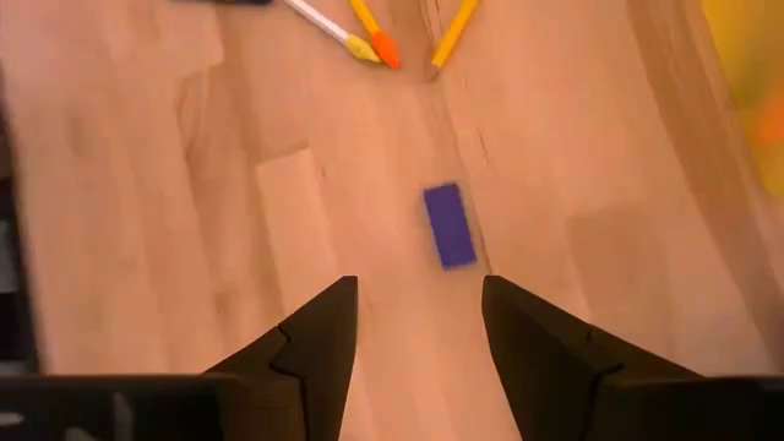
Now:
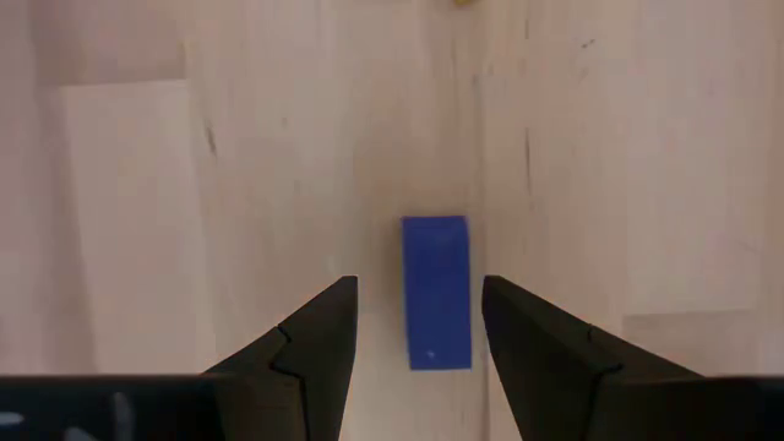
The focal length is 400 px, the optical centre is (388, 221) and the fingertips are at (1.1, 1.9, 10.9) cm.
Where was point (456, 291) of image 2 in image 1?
[459, 220]
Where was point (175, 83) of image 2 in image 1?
[305, 150]
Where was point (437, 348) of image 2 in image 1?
[455, 252]
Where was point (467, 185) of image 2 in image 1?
[453, 167]
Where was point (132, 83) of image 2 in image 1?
[287, 155]
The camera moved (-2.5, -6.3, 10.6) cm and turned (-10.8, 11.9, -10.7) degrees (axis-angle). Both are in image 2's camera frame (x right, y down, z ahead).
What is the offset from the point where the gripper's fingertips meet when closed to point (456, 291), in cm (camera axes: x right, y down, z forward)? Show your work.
In image 1: (459, 220)
Lens distortion: small
Without the rotation = (459, 220) rotated by (10.8, -11.9, 10.7) degrees = (382, 150)
Disparity in y = 150 - 291 = -141 px
Pixels from centre = 150 - 221 = -71 px
Depth = (focal length · move down - pixels from centre · move ahead) / disparity = (400 · (-6.3) - (-71) · 10.6) / (-141) = (-2520 - (-752.6)) / (-141) = -1767.4 / (-141) = 12.5 cm
Right of the camera = (x - centre x) · depth / focal length = (456 - 388) · 12.5 / 400 = 2.1 cm
Down from the camera = (y - centre y) · depth / focal length = (291 - 221) · 12.5 / 400 = 2.2 cm
Offset = (right, down, depth) - fingertips = (2.1, 2.2, 12.5) - (1.1, 1.9, 10.9) = (1.0, 0.3, 1.6) cm
Between the fingers? maybe
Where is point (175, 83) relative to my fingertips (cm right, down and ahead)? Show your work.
In image 1: (305, 150)
Lens distortion: small
Without the rotation = (305, 150) rotated by (10.8, -11.9, 10.7) degrees = (230, 36)
Disparity in x = 230 - 175 = 55 px
Pixels from centre = 230 - 388 = -158 px
Depth = (focal length · move right - pixels from centre · move ahead) / disparity = (400 · (-2.5) - (-158) · 10.6) / 55 = (-1000 - (-1674.8)) / 55 = 674.8 / 55 = 12.3 cm
Right of the camera = (x - centre x) · depth / focal length = (175 - 388) · 12.3 / 400 = -6.5 cm
Down from the camera = (y - centre y) · depth / focal length = (83 - 221) · 12.3 / 400 = -4.2 cm
Offset = (right, down, depth) - fingertips = (-6.5, -4.2, 12.3) - (1.1, 1.9, 10.9) = (-7.6, -6.1, 1.4) cm
Between the fingers? no
